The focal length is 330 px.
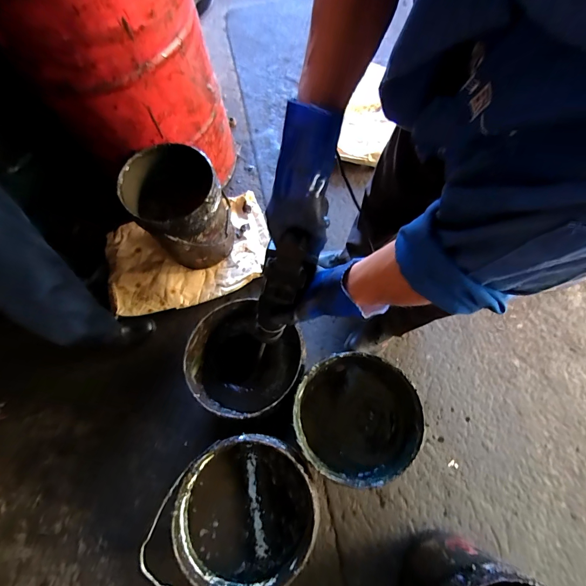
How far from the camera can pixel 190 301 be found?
4.320 feet

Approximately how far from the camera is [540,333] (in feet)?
4.129

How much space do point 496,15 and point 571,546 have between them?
146.8 cm

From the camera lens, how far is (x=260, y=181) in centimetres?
151.8

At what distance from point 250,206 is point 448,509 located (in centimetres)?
133.4

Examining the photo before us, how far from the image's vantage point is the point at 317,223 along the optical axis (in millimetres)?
447

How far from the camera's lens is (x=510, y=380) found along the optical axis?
3.858 feet

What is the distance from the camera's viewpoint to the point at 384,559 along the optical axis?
3.326ft

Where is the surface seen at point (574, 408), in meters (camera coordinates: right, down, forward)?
(1.000, 0.410, 1.164)

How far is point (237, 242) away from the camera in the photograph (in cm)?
140.2

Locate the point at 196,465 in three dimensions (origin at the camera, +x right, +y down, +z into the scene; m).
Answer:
(-0.224, 0.400, 0.771)

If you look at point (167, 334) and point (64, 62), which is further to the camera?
point (167, 334)

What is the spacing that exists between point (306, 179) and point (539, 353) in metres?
1.273

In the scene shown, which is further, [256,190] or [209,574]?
[256,190]

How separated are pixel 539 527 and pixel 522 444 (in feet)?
0.786

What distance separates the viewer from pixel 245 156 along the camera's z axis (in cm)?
159.6

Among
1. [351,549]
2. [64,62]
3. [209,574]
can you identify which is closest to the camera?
[209,574]

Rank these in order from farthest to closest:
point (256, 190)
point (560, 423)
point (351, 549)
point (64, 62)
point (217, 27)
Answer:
1. point (217, 27)
2. point (256, 190)
3. point (560, 423)
4. point (351, 549)
5. point (64, 62)

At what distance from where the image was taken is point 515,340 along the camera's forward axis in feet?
4.089

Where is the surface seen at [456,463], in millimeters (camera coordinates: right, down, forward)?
(541, 565, 1088)

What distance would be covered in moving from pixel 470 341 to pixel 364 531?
0.749 m

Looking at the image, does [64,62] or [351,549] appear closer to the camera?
[64,62]

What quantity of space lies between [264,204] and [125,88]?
68.0cm
